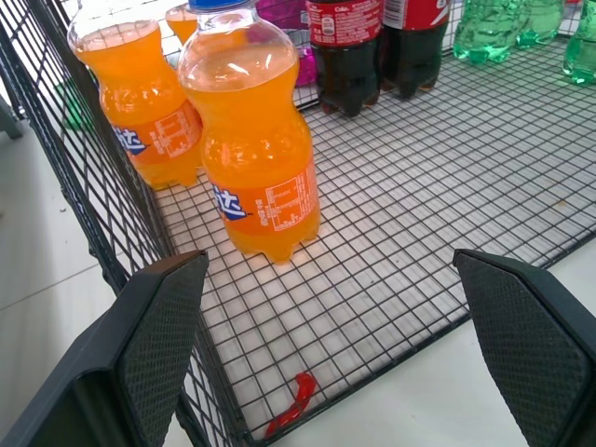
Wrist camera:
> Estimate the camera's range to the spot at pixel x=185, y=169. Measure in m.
0.298
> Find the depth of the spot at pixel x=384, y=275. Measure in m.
0.225
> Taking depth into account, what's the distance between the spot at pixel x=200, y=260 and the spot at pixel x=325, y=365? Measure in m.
0.118
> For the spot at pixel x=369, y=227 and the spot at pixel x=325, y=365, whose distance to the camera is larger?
spot at pixel x=369, y=227
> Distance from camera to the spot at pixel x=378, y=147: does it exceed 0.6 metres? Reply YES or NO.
NO.
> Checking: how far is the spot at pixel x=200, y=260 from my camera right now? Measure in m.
0.100
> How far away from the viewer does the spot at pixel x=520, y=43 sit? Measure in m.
0.402
